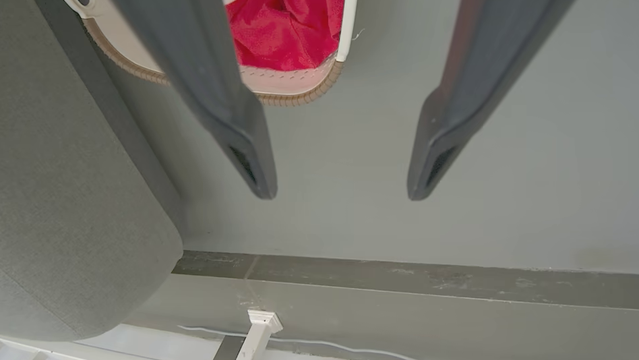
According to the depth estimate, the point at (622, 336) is 50.9 cm from the camera.
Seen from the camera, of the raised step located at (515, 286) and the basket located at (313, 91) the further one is the raised step.
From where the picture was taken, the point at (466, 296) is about 56.4 cm away.
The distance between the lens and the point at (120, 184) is 52.2 cm.
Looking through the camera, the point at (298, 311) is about 74.9 cm away.
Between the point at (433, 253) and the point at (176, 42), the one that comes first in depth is the point at (176, 42).
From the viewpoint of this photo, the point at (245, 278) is 72.6 cm away.
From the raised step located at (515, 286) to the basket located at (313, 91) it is 50.1 cm.
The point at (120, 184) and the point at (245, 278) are 32.1 cm apart.
